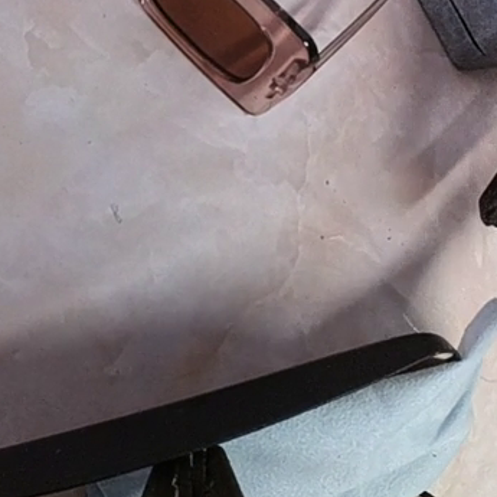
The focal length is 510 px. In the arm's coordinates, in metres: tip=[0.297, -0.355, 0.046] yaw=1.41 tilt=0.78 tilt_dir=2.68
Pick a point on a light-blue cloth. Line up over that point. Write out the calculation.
Light-blue cloth: at (324, 473)
Spot straight below the gripper: (151, 438)
Error right in the picture ≈ 0.039 m
Error up in the picture ≈ -0.010 m
Picture right, in the arm's axes = (cos(yaw), sin(yaw)) = (cos(1.41), sin(1.41)) = (0.160, 0.987)
Picture up, in the arm's axes = (-sin(yaw), cos(yaw)) = (-0.987, 0.160)
Move = error right · picture right + error up · picture up = 0.039 · (0.160, 0.987) + (-0.010) · (-0.987, 0.160) = (0.016, 0.037) m
New position = tip + move = (0.297, -0.355) + (0.016, 0.037) = (0.313, -0.318) m
Distance to move = √(0.016² + 0.037²) = 0.040 m
Already lined up (within 0.02 m)? 0.040 ≥ 0.02, so no
